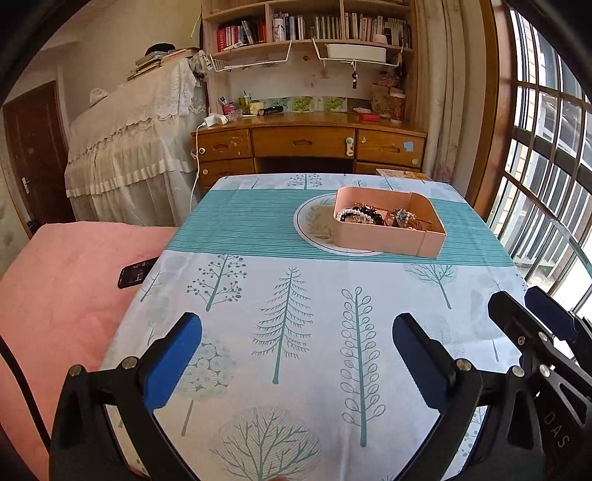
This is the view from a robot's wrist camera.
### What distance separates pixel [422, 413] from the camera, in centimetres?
About 15.3 centimetres

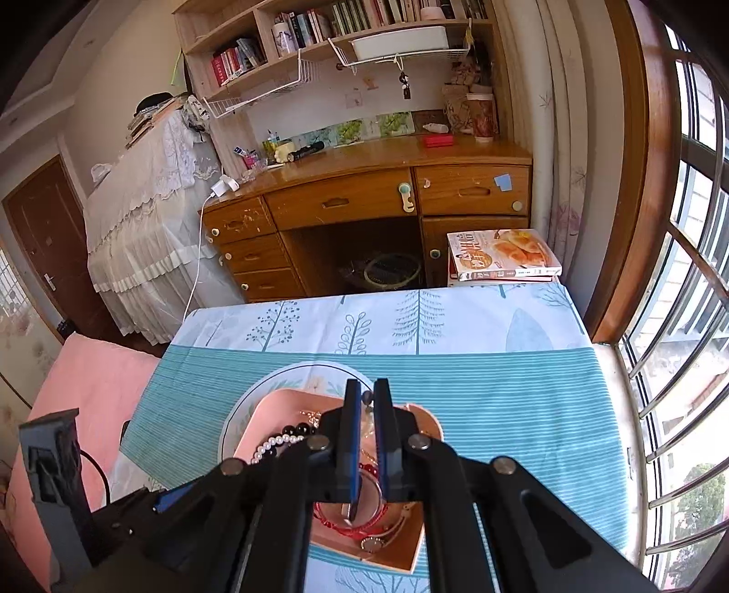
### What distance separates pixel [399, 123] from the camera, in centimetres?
About 101.2 centimetres

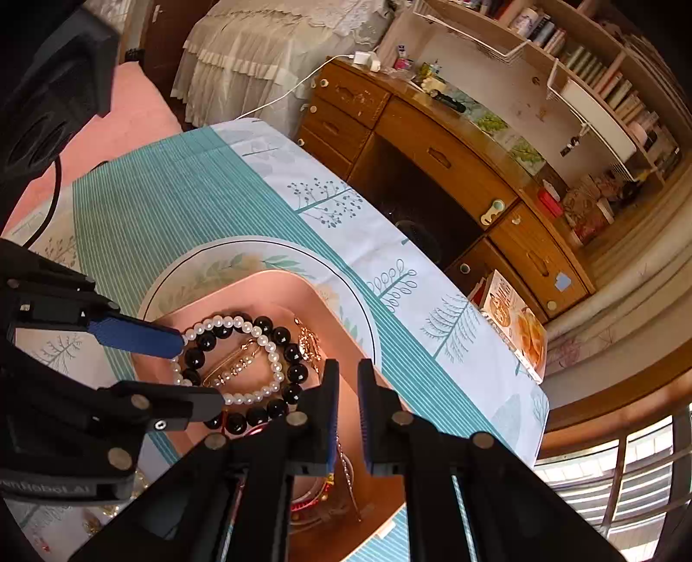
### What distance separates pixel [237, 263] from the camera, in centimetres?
About 21.7 centimetres

